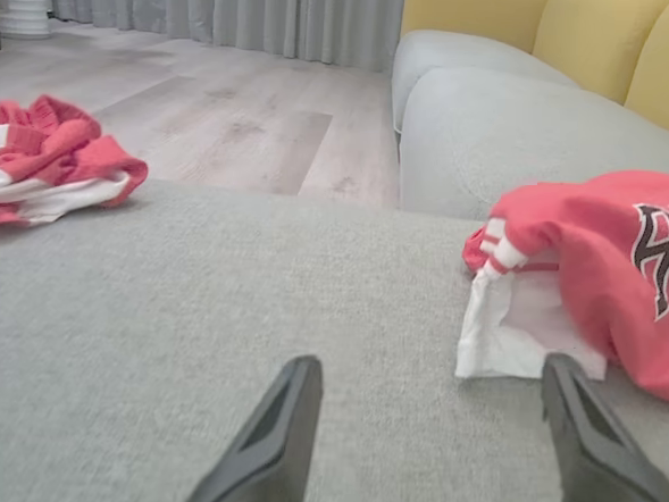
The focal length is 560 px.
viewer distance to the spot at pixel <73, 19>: 3795mm.
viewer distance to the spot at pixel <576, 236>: 211mm.
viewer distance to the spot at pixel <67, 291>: 292mm.
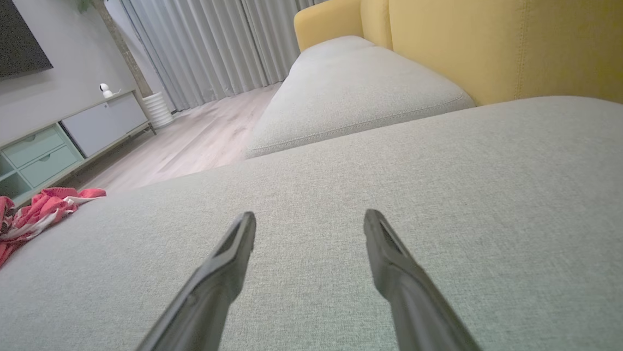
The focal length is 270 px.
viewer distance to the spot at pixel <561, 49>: 460mm.
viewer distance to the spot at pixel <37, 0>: 2270mm.
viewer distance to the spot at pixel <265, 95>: 3121mm.
